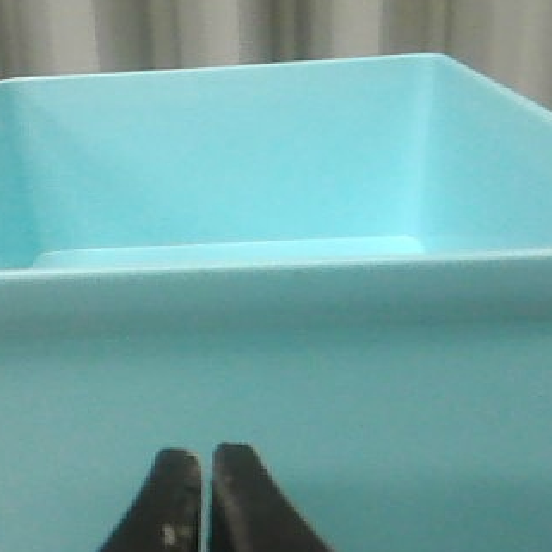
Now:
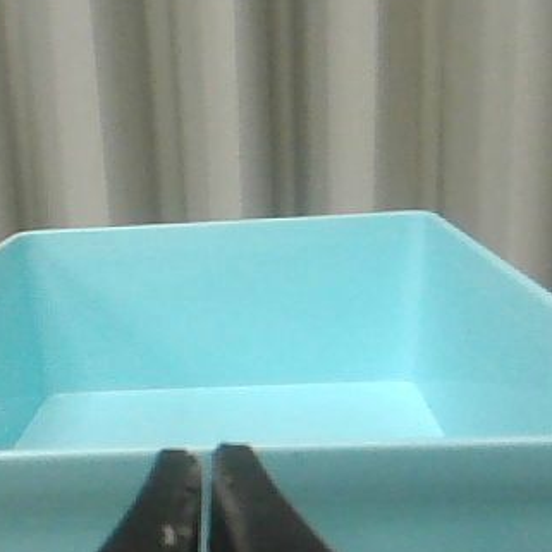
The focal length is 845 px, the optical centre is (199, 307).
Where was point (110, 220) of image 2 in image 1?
[100, 75]
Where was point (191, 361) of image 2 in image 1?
[186, 218]
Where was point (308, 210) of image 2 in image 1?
[309, 63]
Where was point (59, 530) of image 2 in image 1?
[44, 355]
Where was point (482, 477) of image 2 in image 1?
[495, 293]
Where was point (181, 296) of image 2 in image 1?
[175, 148]
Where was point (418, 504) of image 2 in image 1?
[425, 324]
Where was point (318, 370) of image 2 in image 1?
[318, 226]
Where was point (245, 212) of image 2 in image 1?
[242, 65]
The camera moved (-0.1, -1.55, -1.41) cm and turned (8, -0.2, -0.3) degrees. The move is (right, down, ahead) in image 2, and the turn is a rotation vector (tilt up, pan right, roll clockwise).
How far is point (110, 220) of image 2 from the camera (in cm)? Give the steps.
Same point in image 1: (100, 75)
Lens distortion: small
With the camera's turn undone = (100, 75) rotated by (-8, 0.2, 0.3) degrees = (107, 198)
Shift in y = 198 − 220 = -22 px
Pixels from centre = 198 − 307 = -109 px
Depth = (focal length × move down − pixels from centre × move ahead) ÷ shift = (845 × (-1.55) − (-109) × (-1.41)) ÷ (-22) = (-1309.75 − 153.69) ÷ (-22) = -1463.44 ÷ (-22) = 66.5 cm
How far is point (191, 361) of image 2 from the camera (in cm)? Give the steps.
Same point in image 1: (186, 218)
Lens distortion: small
With the camera's turn undone = (186, 218) rotated by (-8, 0.2, 0.3) degrees = (189, 336)
Shift in y = 336 − 361 = -25 px
Pixels from centre = 336 − 307 = 29 px
Depth = (focal length × move down − pixels from centre × move ahead) ÷ shift = (845 × (-1.55) − 29 × (-1.41)) ÷ (-25) = (-1309.75 − (-40.89)) ÷ (-25) = -1268.86 ÷ (-25) = 50.8 cm
